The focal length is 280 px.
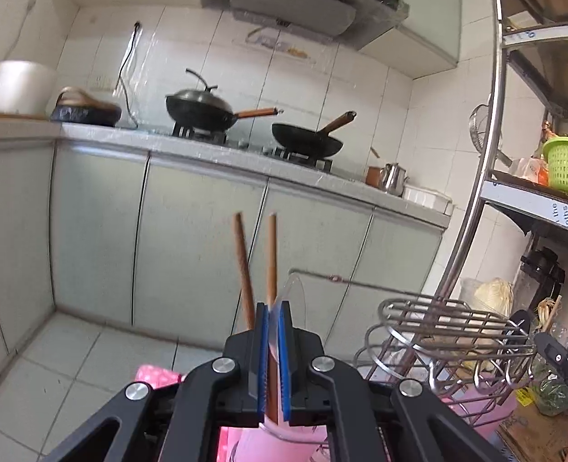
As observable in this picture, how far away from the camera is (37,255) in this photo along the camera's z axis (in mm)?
712

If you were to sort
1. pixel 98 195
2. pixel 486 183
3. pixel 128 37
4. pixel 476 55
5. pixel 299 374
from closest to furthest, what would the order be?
pixel 299 374, pixel 486 183, pixel 98 195, pixel 476 55, pixel 128 37

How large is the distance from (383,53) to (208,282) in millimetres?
1436

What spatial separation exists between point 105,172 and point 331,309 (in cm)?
97.4

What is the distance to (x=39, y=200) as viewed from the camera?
0.68 meters

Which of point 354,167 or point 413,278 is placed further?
point 354,167

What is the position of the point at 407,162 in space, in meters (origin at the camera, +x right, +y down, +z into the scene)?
(0.685, -0.382, 1.419)

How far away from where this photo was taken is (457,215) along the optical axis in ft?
3.32

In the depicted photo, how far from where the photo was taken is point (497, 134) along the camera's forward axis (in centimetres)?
46.7

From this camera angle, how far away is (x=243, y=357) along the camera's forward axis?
0.09 m

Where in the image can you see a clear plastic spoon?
(292, 302)

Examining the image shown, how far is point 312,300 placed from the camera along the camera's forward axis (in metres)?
1.04

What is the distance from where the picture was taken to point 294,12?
1.06 metres

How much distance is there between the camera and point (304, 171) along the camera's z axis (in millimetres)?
889

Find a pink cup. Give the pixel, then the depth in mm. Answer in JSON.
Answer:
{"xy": [271, 451], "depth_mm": 142}

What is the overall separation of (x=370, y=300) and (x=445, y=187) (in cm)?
61.2

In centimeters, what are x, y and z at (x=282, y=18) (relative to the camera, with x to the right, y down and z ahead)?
(0.6, -110.6, 115.1)

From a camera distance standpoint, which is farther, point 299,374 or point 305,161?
point 305,161

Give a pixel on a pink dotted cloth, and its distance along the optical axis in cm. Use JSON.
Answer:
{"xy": [152, 376], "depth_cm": 29.7}

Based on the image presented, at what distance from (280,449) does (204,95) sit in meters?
1.14
